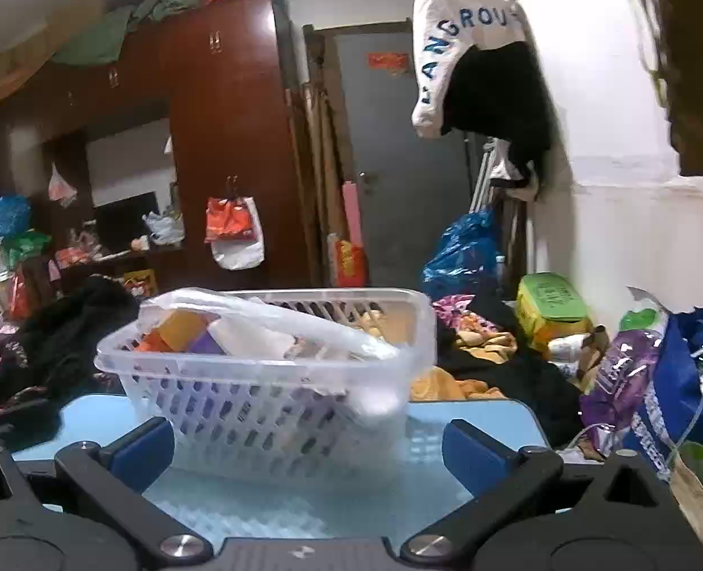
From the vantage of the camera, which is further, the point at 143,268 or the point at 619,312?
the point at 143,268

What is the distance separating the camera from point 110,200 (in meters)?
3.047

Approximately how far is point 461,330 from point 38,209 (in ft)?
10.464

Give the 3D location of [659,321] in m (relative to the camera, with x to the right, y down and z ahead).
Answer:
(0.666, 0.059, 0.732)

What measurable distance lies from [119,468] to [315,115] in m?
2.903

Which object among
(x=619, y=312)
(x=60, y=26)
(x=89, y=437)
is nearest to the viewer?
(x=89, y=437)

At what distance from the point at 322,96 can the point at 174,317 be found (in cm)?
272.5

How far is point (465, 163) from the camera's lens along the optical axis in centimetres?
269.1

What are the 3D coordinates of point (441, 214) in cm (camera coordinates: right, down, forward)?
(60.7, -47.9, 276.9)

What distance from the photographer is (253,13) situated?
221.2cm

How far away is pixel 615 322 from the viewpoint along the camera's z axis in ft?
3.093

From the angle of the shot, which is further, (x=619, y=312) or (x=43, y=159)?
(x=43, y=159)

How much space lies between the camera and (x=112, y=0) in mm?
2240

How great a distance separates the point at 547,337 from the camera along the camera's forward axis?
1114 millimetres

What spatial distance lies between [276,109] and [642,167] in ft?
6.886

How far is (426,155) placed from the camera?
2.685 meters

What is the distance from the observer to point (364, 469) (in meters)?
0.314
